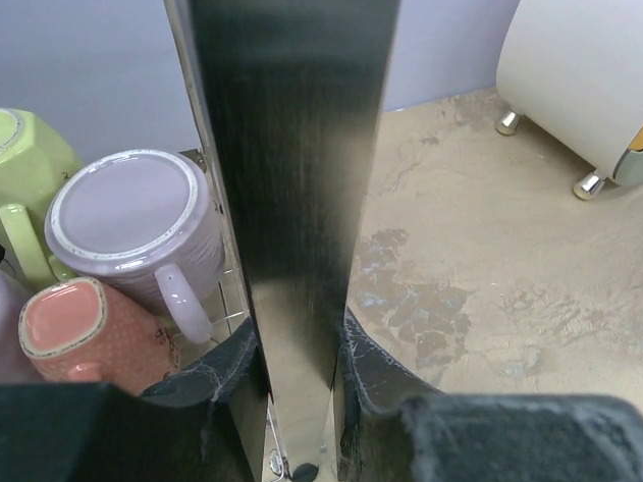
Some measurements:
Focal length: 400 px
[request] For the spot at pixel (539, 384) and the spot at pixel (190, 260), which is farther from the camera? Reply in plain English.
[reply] Between the spot at pixel (539, 384) and the spot at pixel (190, 260), the more distant from the lens is the spot at pixel (539, 384).
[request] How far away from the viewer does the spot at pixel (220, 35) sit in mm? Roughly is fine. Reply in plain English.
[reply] The camera is separated from the spot at pixel (220, 35) by 41 mm.
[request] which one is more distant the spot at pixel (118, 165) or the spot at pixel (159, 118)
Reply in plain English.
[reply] Of the spot at pixel (118, 165) and the spot at pixel (159, 118), the one with the larger depth is the spot at pixel (159, 118).
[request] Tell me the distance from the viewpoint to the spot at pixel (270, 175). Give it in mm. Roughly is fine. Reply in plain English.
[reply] From where the picture was taken, the spot at pixel (270, 175) is about 57 mm away.
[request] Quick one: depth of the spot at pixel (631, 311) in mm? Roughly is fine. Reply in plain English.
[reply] The z-distance from the camera to the spot at pixel (631, 311) is 363 mm.
